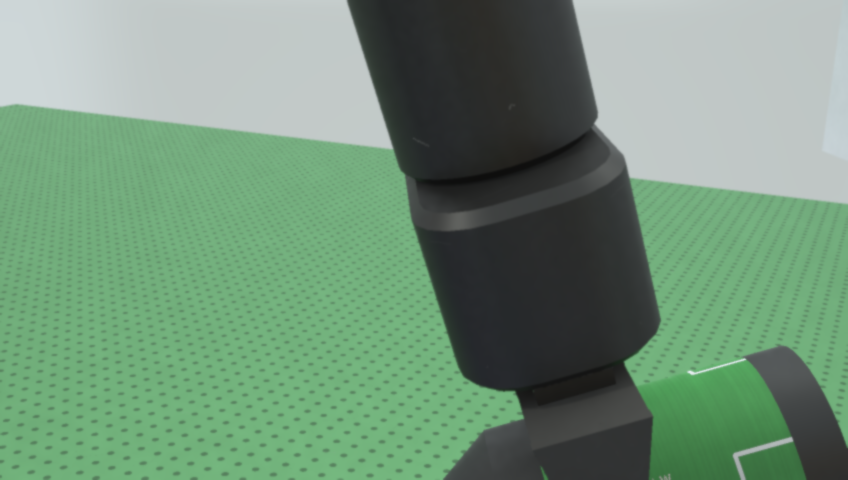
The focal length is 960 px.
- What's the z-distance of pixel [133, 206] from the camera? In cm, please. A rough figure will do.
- 395 centimeters
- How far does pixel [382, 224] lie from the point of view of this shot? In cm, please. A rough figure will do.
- 375 centimeters
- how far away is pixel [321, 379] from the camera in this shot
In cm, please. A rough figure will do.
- 244 centimeters
